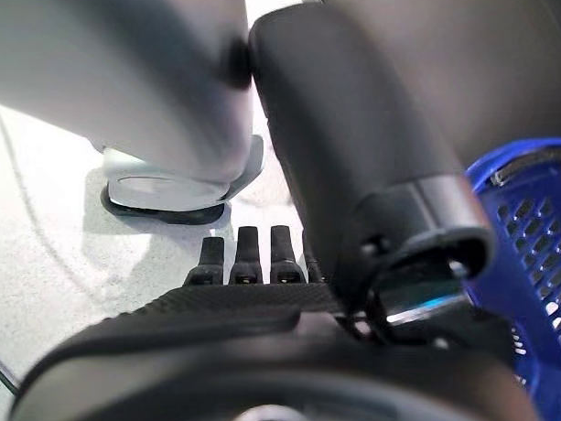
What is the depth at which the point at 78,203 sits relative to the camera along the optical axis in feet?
1.42

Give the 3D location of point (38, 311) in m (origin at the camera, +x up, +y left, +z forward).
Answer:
(-0.151, 0.360, 0.408)

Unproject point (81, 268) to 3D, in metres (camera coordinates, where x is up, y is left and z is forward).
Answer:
(-0.089, 0.306, 0.426)

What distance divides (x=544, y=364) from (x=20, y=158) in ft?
2.83

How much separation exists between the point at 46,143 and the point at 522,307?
0.79 metres

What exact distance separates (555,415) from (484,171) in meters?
0.41

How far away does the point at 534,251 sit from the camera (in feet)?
1.28

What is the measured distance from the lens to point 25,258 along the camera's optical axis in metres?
0.41

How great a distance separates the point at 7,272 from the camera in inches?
15.89

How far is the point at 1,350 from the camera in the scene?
39.1 centimetres

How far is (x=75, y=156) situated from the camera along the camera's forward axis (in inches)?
17.30

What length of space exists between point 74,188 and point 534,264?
2.283 feet

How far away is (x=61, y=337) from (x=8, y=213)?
0.20 metres

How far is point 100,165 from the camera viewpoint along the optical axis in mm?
449

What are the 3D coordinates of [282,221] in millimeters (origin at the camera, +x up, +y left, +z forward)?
(-18, -5, 512)

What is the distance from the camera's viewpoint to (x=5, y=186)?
411 millimetres

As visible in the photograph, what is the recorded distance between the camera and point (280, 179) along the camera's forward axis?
0.52m

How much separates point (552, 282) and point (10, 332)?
2.545ft
